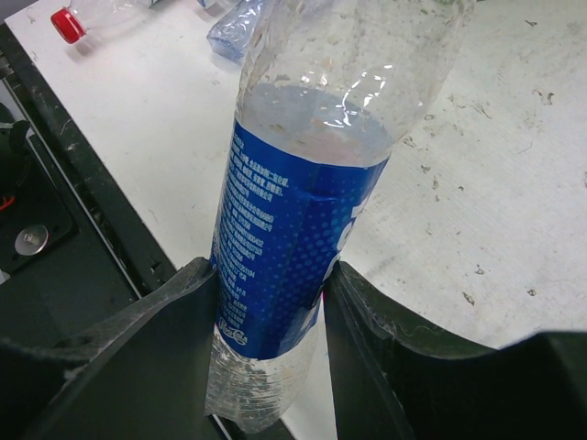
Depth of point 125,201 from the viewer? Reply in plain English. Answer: Its depth is about 357 millimeters.
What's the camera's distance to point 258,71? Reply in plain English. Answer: About 100 millimeters.
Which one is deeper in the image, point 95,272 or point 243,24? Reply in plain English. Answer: I'd go with point 243,24.
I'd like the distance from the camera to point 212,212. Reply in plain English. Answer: I'd say 341 millimeters.
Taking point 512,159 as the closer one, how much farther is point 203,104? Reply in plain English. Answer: My estimate is 54 millimeters.
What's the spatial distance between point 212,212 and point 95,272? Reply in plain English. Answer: Looks like 109 millimeters.
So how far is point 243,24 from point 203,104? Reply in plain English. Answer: 110 millimeters
